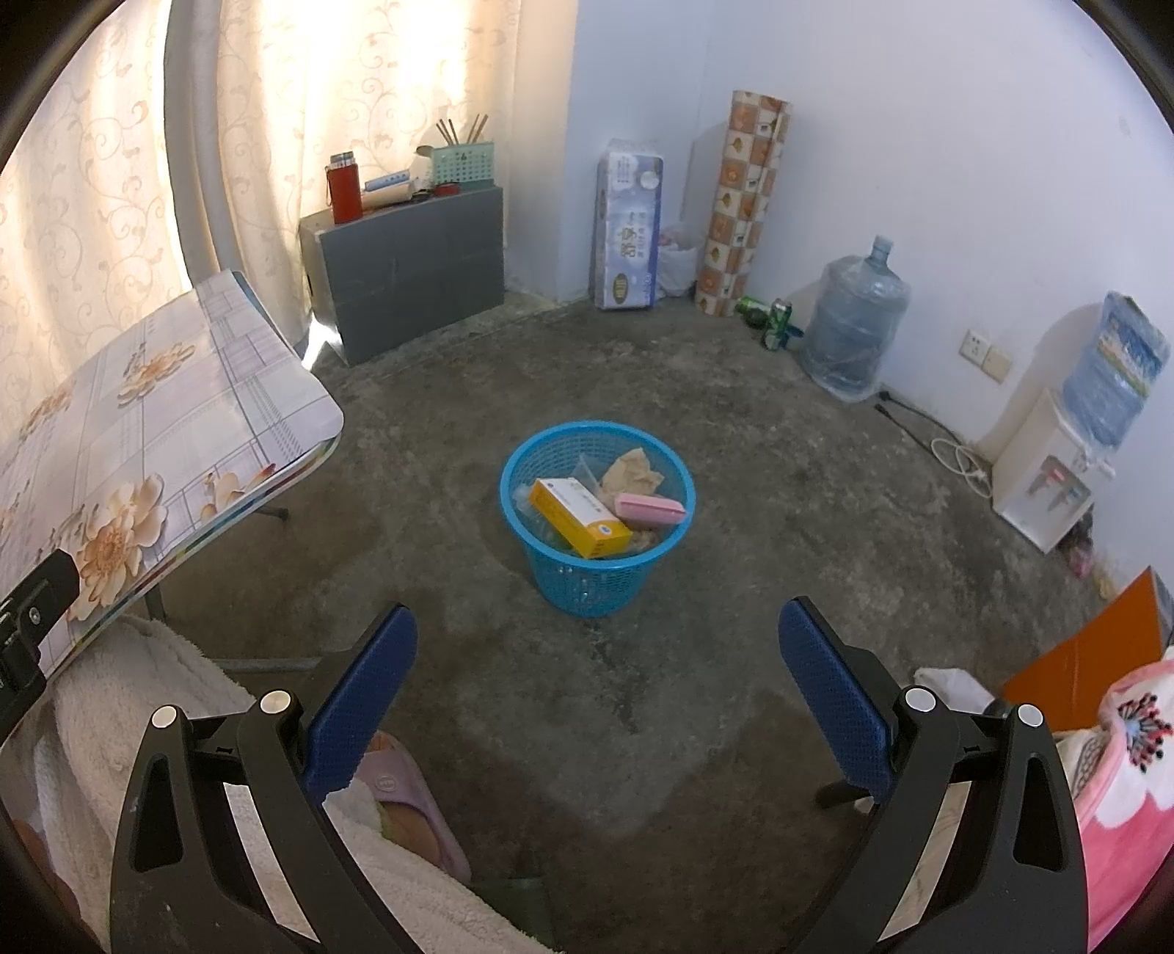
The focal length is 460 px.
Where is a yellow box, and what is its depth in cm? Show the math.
Pixel: (580, 518)
Edge pixels: (537, 478), (617, 554)
Apparent span = sqrt((617 - 537)**2 + (554 - 478)**2) = 110 px
True span ~ 12.9 cm
Depth = focal length * true span / apparent span = 460 * 12.9 / 110 = 53.9 cm
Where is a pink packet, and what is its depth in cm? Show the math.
Pixel: (650, 508)
Edge pixels: (610, 508), (686, 516)
Apparent span = sqrt((686 - 610)**2 + (516 - 508)**2) = 76 px
True span ~ 9.1 cm
Depth = focal length * true span / apparent span = 460 * 9.1 / 76 = 55.1 cm
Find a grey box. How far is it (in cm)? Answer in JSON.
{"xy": [412, 279], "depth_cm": 104.3}
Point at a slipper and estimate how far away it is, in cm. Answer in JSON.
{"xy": [412, 800], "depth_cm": 41.3}
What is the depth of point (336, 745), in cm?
6.1
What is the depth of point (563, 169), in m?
1.04
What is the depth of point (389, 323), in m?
1.07
